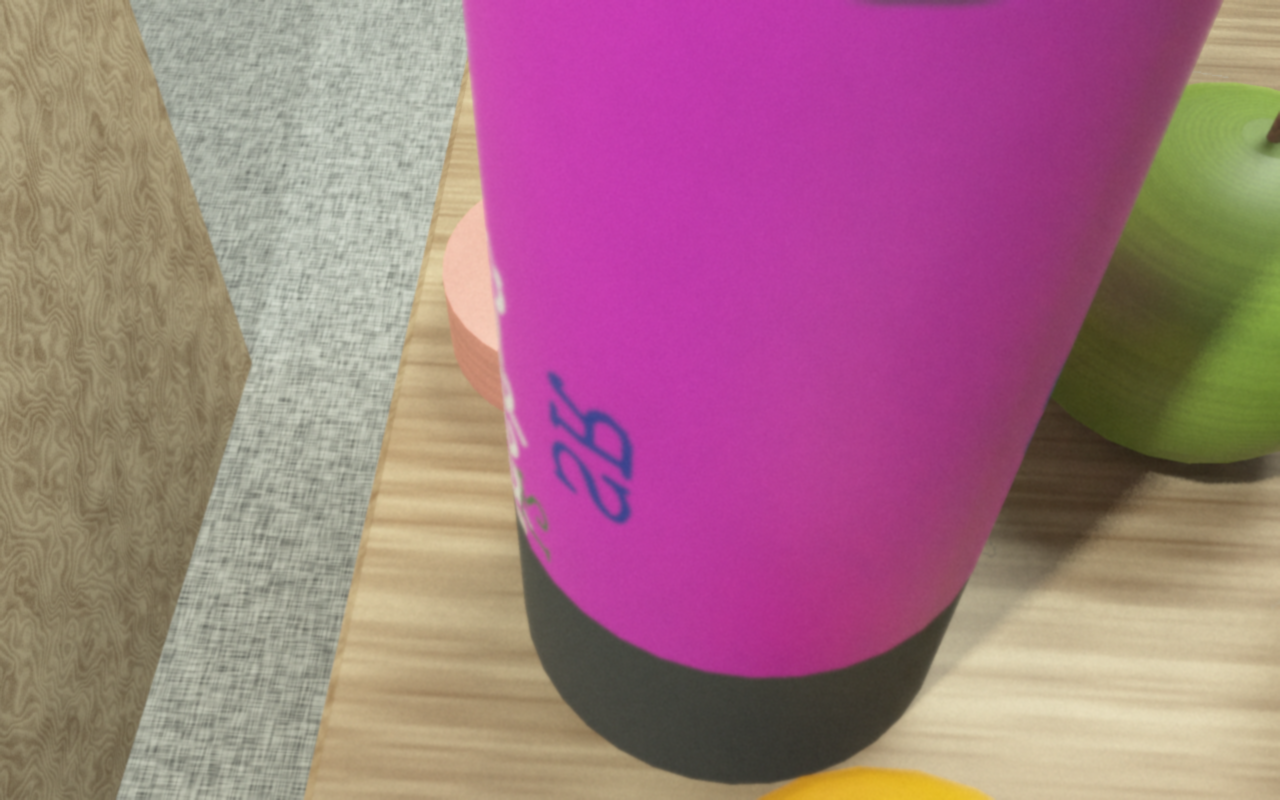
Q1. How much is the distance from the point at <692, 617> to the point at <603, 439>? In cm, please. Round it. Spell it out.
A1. three centimetres

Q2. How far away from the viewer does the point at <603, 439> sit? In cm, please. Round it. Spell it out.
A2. fifteen centimetres

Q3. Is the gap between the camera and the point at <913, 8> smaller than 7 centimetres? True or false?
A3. false

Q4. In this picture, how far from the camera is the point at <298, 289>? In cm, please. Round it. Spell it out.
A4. one hundred seventeen centimetres

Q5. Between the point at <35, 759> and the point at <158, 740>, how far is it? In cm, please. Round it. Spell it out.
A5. fifteen centimetres

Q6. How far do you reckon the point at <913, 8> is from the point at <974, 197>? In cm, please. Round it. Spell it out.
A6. two centimetres

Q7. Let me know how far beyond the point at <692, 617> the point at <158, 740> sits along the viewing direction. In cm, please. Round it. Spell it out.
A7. seventy-three centimetres

